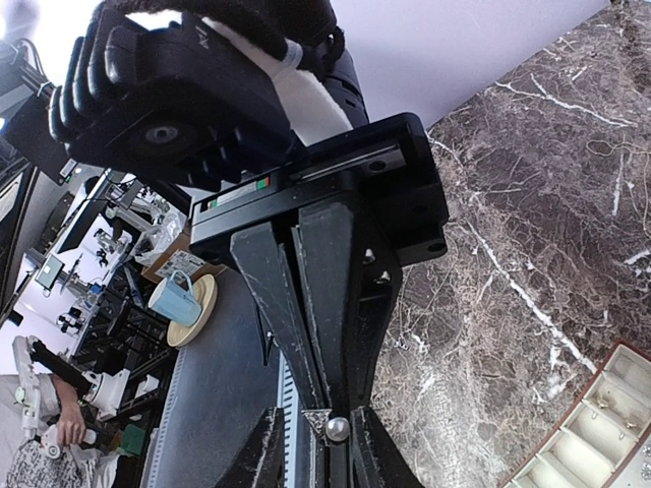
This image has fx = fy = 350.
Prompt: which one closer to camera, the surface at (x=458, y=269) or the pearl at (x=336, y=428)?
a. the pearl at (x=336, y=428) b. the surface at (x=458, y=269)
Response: a

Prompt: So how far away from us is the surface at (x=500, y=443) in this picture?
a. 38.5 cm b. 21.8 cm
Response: b

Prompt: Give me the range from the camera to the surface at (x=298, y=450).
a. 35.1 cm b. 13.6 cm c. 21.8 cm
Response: a

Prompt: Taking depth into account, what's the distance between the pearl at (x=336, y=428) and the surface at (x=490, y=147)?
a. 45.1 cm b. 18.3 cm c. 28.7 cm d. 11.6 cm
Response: a

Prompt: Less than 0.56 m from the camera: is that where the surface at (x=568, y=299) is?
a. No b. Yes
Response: b

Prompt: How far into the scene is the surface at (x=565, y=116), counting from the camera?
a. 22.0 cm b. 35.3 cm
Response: b

